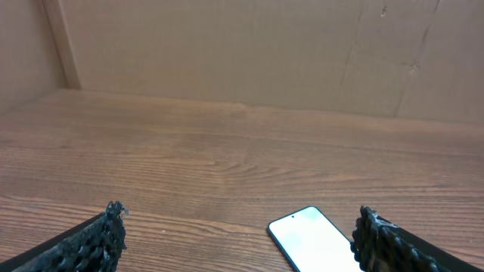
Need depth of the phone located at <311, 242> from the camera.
27.2 cm.

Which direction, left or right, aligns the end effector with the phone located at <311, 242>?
Right.

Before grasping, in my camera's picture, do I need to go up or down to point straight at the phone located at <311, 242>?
Down.

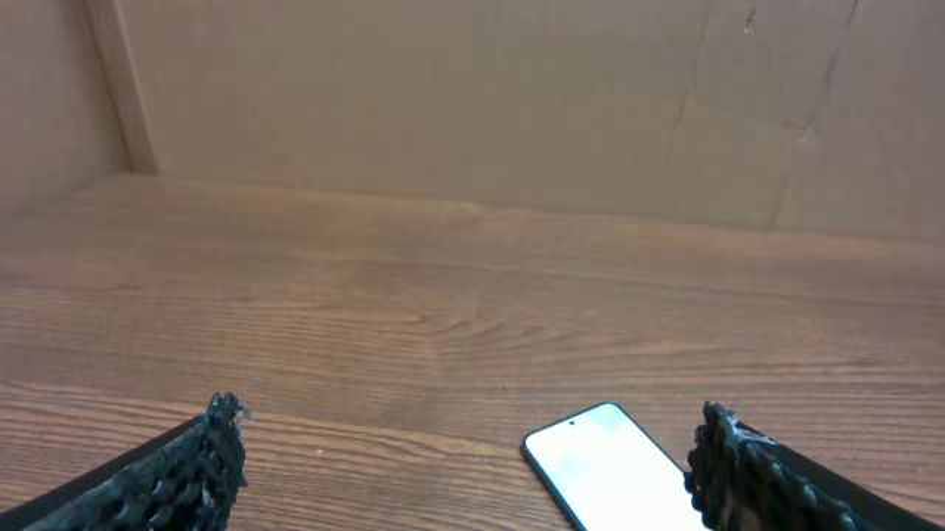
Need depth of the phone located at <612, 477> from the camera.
27.1 cm.

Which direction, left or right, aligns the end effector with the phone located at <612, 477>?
Right.

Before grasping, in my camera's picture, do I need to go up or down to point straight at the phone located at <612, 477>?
Down.

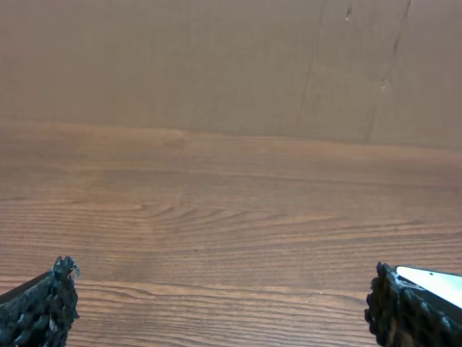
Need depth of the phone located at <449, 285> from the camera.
31.0 cm.

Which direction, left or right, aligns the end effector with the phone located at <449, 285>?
Right.

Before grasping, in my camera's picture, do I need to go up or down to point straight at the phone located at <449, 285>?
Down.

